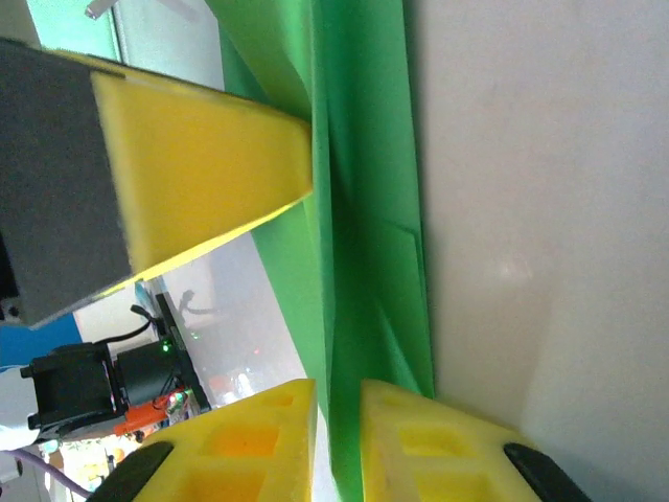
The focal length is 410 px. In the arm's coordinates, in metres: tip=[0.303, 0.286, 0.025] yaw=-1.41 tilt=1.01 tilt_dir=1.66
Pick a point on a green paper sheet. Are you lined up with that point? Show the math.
Green paper sheet: at (324, 60)
Spot straight below the gripper: (343, 395)
Offset right in the image ≈ -0.016 m
Offset up in the image ≈ 0.070 m
Image right, in the arm's axes = (cos(yaw), sin(yaw)) = (cos(-1.41), sin(-1.41)) = (0.160, -0.987)
Image up, in the arm's axes = (-sin(yaw), cos(yaw)) = (0.987, 0.160)
Move = offset right × image right + offset up × image up = -0.016 × (0.160, -0.987) + 0.070 × (0.987, 0.160) = (0.067, 0.027) m
New position = tip + move = (0.303, 0.286) + (0.067, 0.027) = (0.370, 0.313) m
Length of the move = √(0.067² + 0.027²) = 0.072 m
Lined up (within 0.02 m)? 0.072 ≥ 0.02, so no
